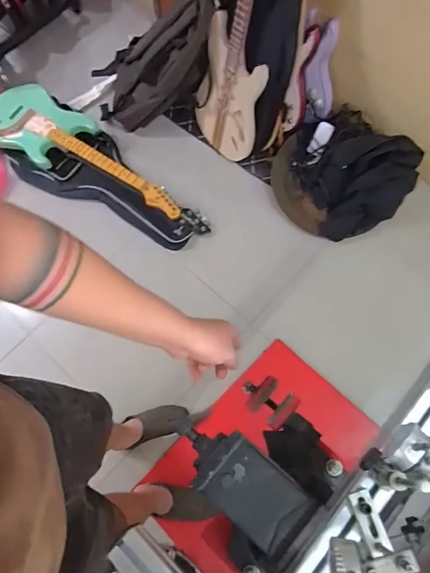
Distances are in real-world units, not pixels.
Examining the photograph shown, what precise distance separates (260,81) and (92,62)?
3.144 feet

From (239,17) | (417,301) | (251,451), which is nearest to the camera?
(251,451)

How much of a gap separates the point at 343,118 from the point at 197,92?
60.1 centimetres

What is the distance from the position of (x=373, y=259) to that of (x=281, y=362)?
57.4 cm

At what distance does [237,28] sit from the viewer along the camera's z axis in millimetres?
1402

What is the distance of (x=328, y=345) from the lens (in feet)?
5.238

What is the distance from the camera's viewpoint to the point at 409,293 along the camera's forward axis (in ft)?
5.220

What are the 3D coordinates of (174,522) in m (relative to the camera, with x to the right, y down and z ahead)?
(-0.130, 0.757, 1.201)

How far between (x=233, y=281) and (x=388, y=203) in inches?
25.96

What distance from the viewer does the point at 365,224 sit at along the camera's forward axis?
153.8 centimetres

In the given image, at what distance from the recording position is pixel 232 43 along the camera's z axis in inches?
56.85

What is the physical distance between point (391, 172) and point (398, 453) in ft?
4.143

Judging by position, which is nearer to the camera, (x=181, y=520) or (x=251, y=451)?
(x=251, y=451)

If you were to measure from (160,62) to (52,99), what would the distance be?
59.1 cm

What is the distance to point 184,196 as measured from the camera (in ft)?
5.757

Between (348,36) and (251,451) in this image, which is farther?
(348,36)

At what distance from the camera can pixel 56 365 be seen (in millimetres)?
1411

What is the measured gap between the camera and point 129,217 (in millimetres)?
1651

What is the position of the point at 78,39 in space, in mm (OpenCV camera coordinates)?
(-674, -1207, 2091)

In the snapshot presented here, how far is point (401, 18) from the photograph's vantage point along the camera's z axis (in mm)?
1374

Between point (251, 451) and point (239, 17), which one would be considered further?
point (239, 17)

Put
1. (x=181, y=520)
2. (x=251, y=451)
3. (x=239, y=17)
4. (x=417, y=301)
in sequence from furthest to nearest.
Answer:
(x=417, y=301), (x=239, y=17), (x=181, y=520), (x=251, y=451)

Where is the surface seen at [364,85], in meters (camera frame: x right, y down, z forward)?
(0.572, -0.759, 1.569)
